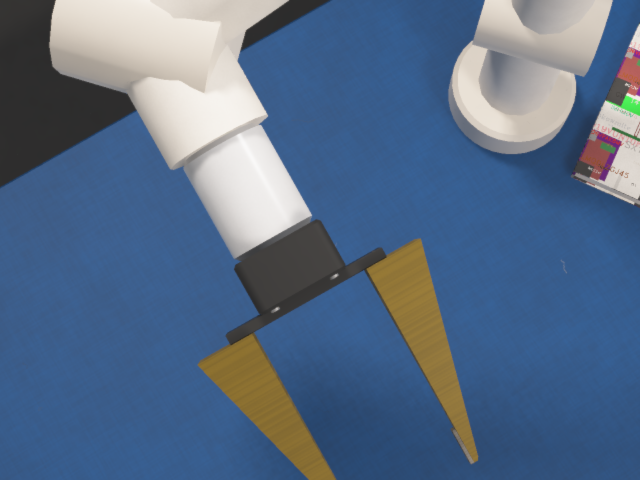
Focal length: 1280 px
The depth of pixel <272, 402> is 0.652m.
From the viewpoint of this photo, pixel <515, 355> is 0.991m away.
From the look of it, pixel <576, 159> is 1.039m from the camera.
From the look of it, pixel <250, 172> is 0.641m from the camera.
The range from the camera to pixel <289, 180> is 0.656m.
The camera is separated from pixel <634, 32> by 1.073m.
distance from pixel <576, 159> to pixel <482, 99> is roughly 0.095m
The range from the camera to pixel <482, 99> is 1.015m.
